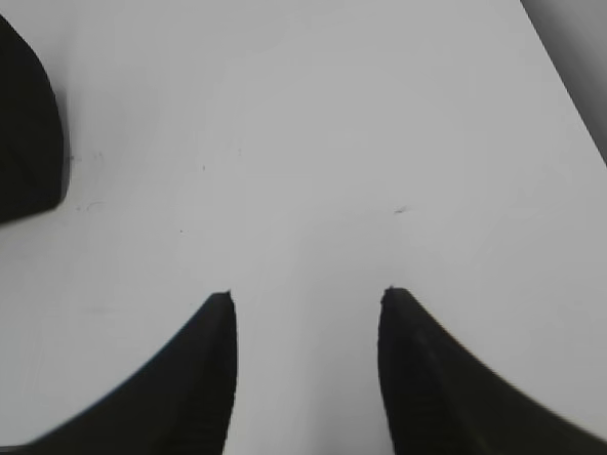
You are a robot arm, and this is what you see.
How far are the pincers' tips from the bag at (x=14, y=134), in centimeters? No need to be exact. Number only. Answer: 33
